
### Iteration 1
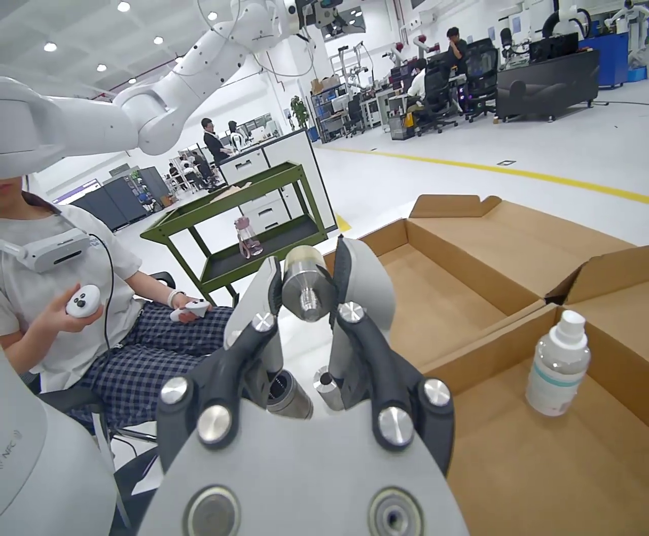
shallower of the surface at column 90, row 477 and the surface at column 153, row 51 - the surface at column 90, row 477
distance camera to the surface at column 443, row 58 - 11.5 feet
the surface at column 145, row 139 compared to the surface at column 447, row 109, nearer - the surface at column 145, row 139

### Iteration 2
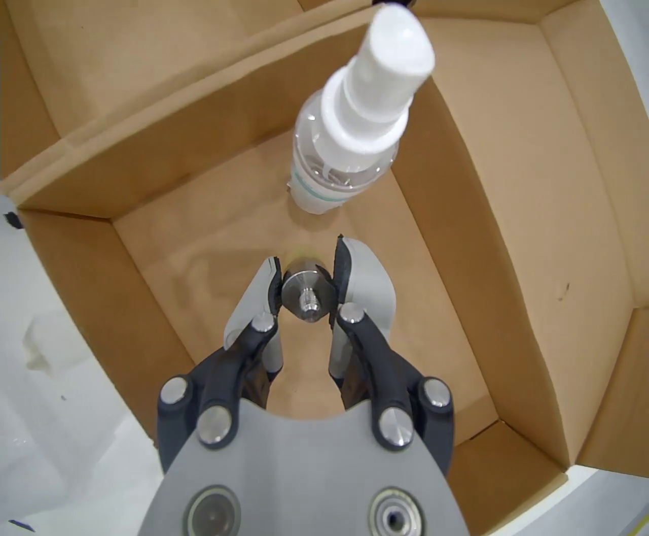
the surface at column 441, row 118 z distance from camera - 0.4 feet

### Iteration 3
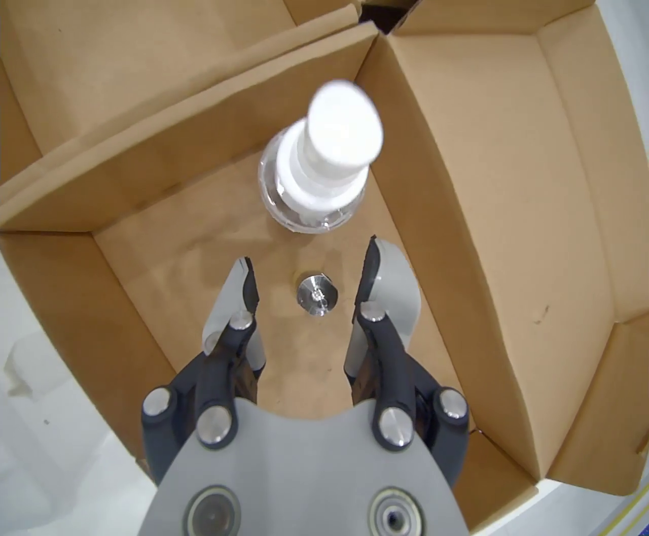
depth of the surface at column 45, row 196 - 0.4 feet
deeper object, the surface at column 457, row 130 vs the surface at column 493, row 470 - the surface at column 493, row 470
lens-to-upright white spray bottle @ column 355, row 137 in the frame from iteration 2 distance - 0.2 feet

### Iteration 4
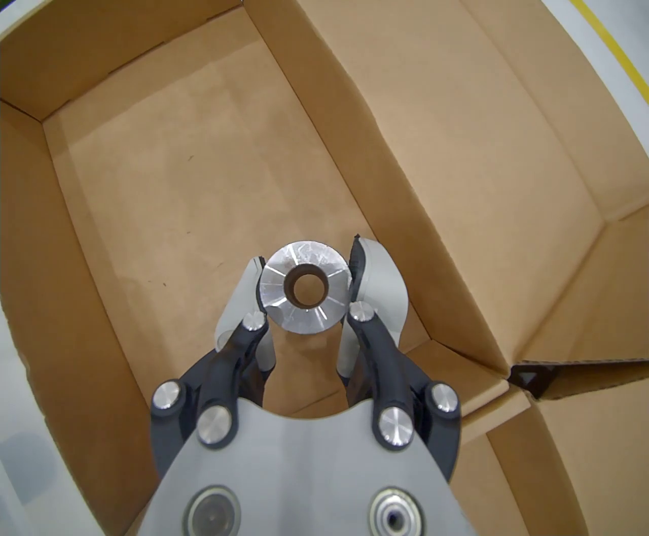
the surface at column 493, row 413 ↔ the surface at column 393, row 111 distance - 0.5 feet
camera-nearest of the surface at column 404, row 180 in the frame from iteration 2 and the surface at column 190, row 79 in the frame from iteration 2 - the surface at column 190, row 79 in the frame from iteration 2
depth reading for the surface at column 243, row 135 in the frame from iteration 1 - 18.2 feet
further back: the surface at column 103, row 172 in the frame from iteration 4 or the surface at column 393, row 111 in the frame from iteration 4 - the surface at column 103, row 172 in the frame from iteration 4
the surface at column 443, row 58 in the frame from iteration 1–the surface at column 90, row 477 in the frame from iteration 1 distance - 17.2 feet
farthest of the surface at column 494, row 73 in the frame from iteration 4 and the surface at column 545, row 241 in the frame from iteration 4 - the surface at column 494, row 73 in the frame from iteration 4
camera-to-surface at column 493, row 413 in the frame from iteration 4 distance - 0.3 feet
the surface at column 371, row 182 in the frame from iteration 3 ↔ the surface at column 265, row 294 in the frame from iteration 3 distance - 0.4 feet
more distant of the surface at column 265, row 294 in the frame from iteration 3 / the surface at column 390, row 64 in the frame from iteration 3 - the surface at column 265, row 294 in the frame from iteration 3
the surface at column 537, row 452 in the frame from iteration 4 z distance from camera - 0.4 feet
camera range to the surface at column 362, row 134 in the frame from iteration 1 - 18.9 feet
